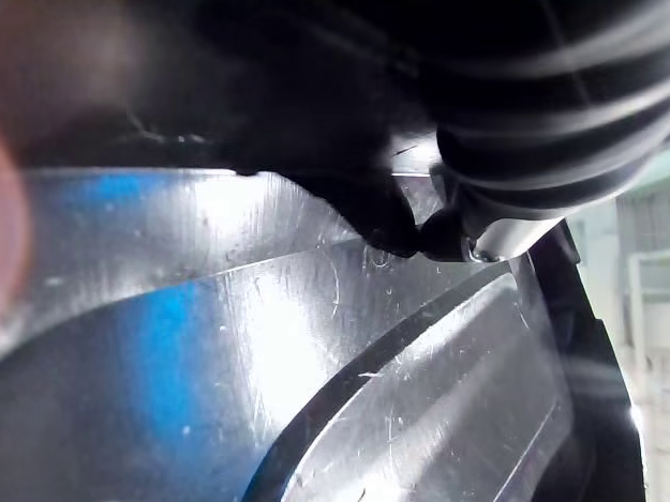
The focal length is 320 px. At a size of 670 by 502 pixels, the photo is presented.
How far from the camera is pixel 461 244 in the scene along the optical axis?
0.302ft

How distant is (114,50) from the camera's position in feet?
0.13

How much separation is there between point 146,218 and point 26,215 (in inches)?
0.66

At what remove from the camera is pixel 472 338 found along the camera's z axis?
13.8 centimetres

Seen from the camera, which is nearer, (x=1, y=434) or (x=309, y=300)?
(x=1, y=434)

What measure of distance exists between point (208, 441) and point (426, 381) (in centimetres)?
7.6

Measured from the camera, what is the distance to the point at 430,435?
10.8cm

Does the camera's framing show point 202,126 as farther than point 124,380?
Yes

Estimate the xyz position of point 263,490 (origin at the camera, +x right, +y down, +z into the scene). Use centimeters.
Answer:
(-1.5, 5.1, 6.8)

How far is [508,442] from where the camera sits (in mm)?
139

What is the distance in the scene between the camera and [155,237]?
6.4cm

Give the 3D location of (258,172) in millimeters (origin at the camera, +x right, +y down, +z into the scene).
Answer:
(-19, -19, 80)

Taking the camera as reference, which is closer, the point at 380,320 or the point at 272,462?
the point at 272,462

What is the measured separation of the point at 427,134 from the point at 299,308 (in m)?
0.06

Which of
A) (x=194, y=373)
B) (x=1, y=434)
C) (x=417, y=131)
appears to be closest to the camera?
(x=1, y=434)

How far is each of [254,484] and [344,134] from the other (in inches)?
3.25

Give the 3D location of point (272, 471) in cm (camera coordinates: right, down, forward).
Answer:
(-1.4, 4.9, 7.1)

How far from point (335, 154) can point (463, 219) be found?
0.04 metres

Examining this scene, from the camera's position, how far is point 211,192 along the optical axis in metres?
0.07

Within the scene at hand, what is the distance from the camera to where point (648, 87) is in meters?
0.04

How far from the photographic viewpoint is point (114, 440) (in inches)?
2.15

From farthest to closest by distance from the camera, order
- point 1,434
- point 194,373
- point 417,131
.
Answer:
point 417,131 → point 194,373 → point 1,434

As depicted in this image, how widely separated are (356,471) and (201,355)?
5.3 cm
